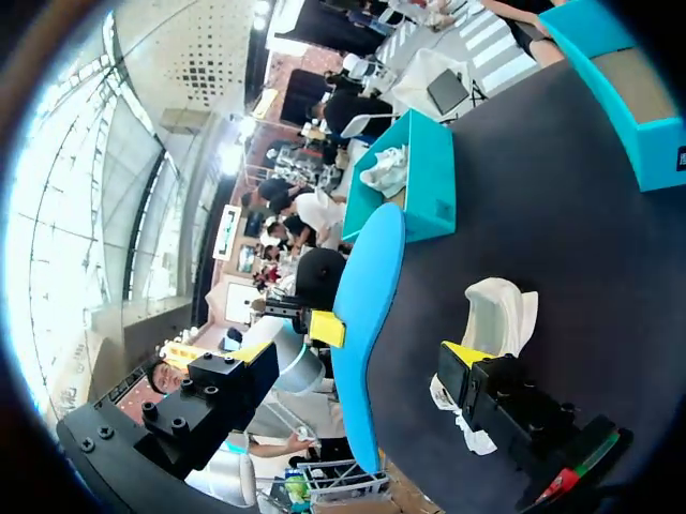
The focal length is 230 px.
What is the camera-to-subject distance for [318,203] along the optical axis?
2262 millimetres

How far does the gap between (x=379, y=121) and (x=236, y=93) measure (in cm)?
544.3

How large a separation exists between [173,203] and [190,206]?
1.976ft

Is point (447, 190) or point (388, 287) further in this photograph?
point (447, 190)

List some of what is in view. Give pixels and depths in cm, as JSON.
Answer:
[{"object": "insole", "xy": [369, 322], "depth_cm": 15.0}, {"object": "shoe", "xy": [503, 316], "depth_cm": 24.1}]

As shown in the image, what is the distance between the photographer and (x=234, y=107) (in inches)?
175.13

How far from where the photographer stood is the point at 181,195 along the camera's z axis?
4648mm

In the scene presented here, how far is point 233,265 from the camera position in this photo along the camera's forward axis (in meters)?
6.277

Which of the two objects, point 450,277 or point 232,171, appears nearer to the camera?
point 450,277

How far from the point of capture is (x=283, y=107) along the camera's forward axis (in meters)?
4.944

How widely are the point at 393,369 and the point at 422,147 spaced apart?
57.5 centimetres

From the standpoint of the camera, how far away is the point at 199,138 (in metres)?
4.327

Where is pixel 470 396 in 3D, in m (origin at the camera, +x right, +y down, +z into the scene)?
(0.043, 0.052, 0.069)

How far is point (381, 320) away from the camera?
14.4 cm

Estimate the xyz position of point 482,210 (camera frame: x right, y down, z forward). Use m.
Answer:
(0.252, -0.108, 0.400)

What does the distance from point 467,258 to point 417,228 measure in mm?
133

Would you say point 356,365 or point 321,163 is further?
point 321,163

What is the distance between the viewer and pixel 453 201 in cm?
47.1
